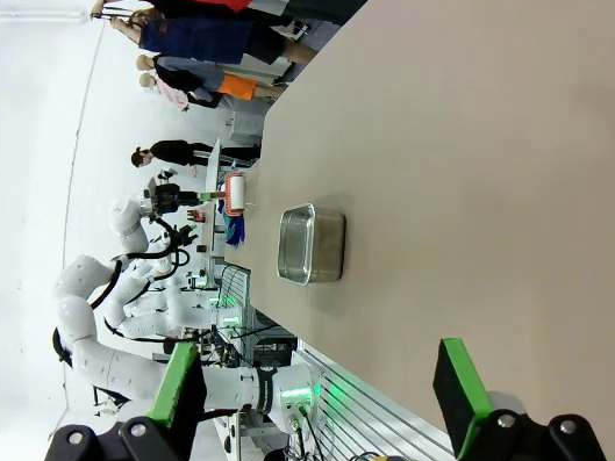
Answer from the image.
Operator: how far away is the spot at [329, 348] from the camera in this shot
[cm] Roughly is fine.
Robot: 66 cm
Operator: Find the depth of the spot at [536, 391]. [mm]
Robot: 279 mm
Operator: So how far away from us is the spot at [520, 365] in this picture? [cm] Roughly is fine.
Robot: 30 cm
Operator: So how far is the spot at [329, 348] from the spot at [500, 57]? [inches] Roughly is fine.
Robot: 19 in
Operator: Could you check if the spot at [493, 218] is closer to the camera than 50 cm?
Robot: yes
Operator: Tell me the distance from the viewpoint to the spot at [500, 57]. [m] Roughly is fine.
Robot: 0.35 m
